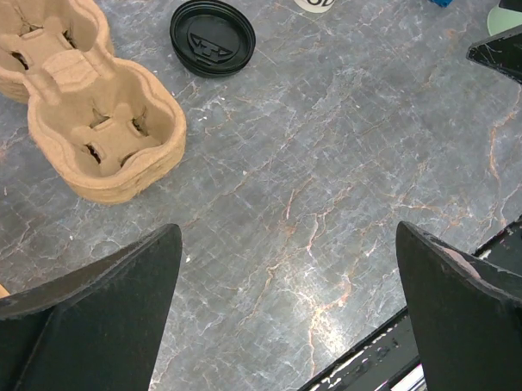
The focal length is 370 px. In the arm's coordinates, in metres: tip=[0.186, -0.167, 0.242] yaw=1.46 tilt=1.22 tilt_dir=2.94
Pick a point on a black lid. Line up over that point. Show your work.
Black lid: at (211, 29)
Spot straight below the gripper: (230, 278)
Offset right in the image ≈ -0.037 m
Offset up in the image ≈ 0.273 m
Image right, in the arm's axes = (cos(yaw), sin(yaw)) = (cos(1.46), sin(1.46)) = (0.111, 0.994)
Image up, in the arm's axes = (-sin(yaw), cos(yaw)) = (-0.994, 0.111)
Move = offset right · image right + offset up · image up = -0.037 · (0.111, 0.994) + 0.273 · (-0.994, 0.111) = (-0.275, -0.006) m
Target = tip + move = (0.186, -0.167) + (-0.275, -0.006) = (-0.089, -0.173) m
Distance to move = √((-0.275)² + (-0.006)²) = 0.275 m
Already lined up (within 0.02 m)? 0.275 ≥ 0.02, so no
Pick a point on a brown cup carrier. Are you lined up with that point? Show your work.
Brown cup carrier: at (26, 24)
Spot straight below the gripper: (230, 278)
Offset right in the image ≈ -0.202 m
Offset up in the image ≈ 0.218 m
Image right, in the arm's axes = (cos(yaw), sin(yaw)) = (cos(1.46), sin(1.46)) = (0.111, 0.994)
Image up, in the arm's axes = (-sin(yaw), cos(yaw)) = (-0.994, 0.111)
Move = offset right · image right + offset up · image up = -0.202 · (0.111, 0.994) + 0.218 · (-0.994, 0.111) = (-0.239, -0.177) m
Target = tip + move = (0.186, -0.167) + (-0.239, -0.177) = (-0.053, -0.344) m
Distance to move = √((-0.239)² + (-0.177)²) = 0.297 m
Lined up (within 0.02 m)? 0.297 ≥ 0.02, so no
